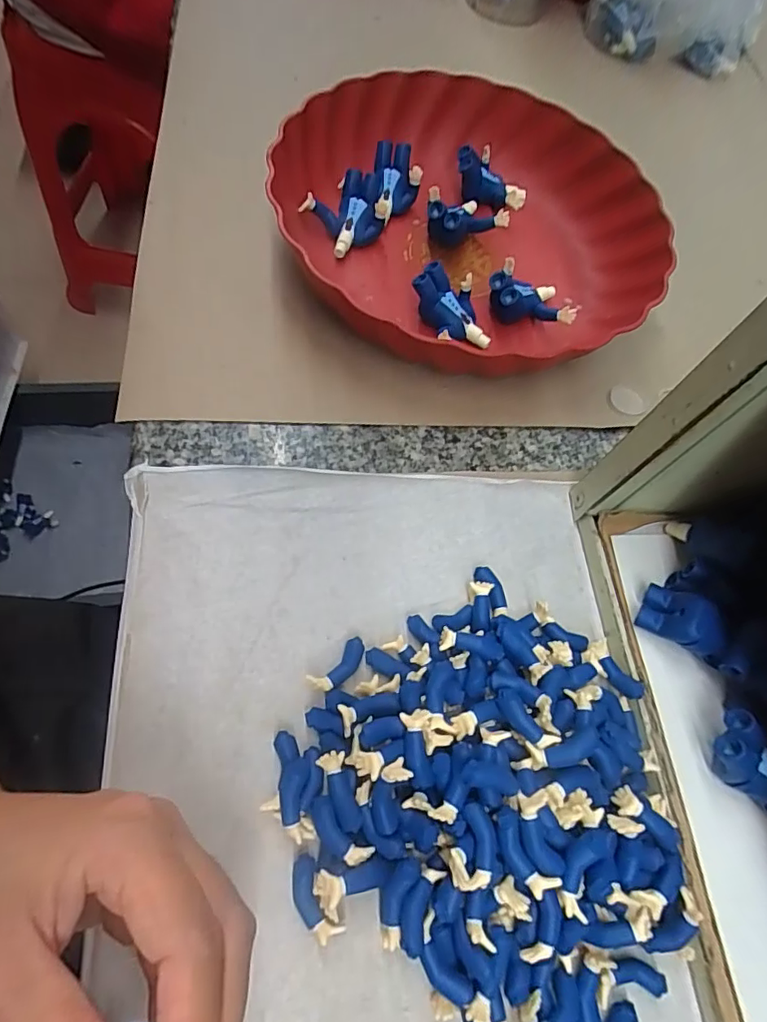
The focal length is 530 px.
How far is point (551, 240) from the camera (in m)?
0.309
